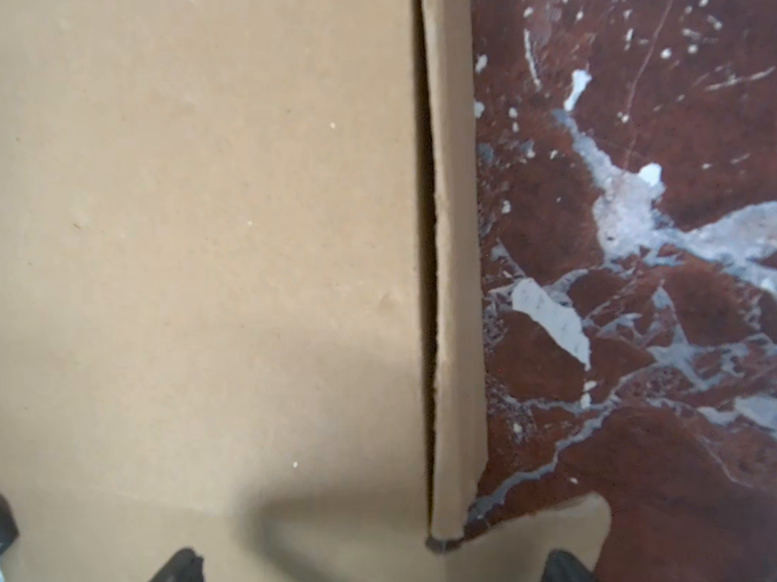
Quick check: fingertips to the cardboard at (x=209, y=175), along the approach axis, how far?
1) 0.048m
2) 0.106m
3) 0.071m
1
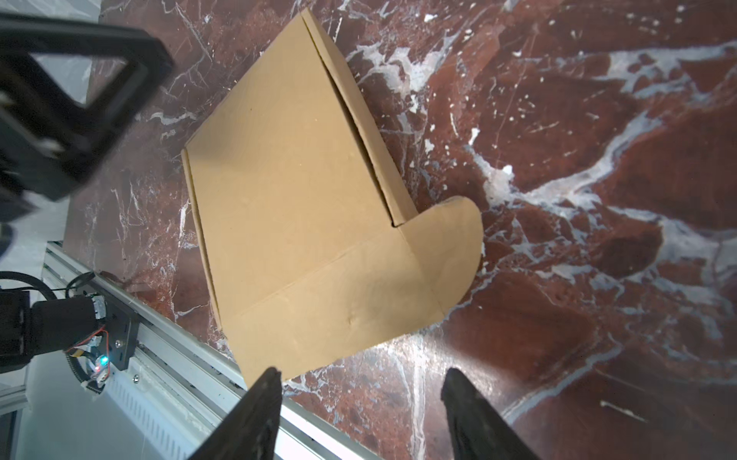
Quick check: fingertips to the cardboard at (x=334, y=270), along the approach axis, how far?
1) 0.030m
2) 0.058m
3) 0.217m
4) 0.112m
2
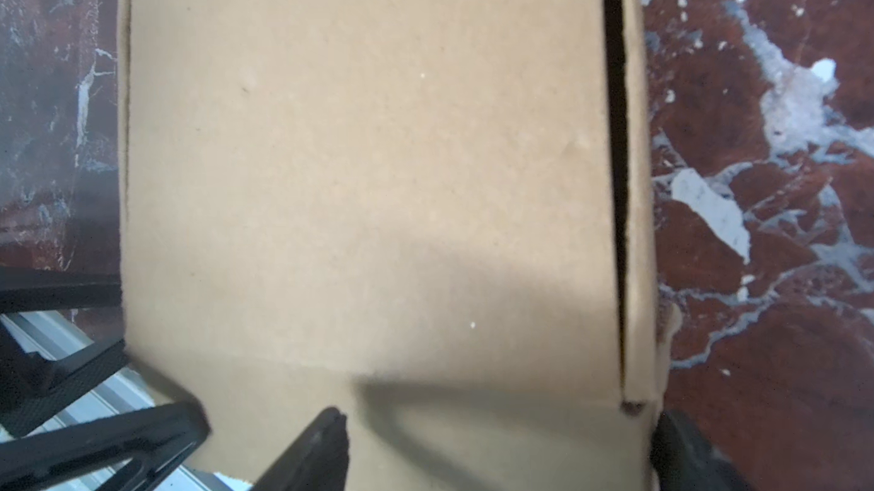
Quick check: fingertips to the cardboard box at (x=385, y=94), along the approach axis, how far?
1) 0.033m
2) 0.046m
1
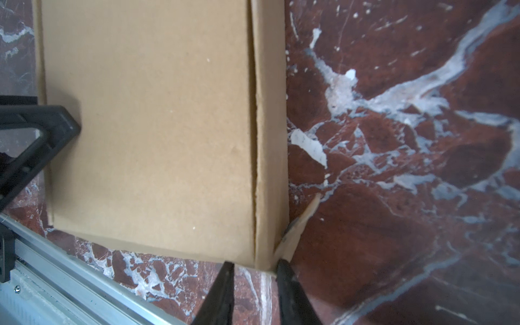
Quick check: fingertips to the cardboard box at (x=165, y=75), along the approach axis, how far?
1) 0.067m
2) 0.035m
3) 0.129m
2
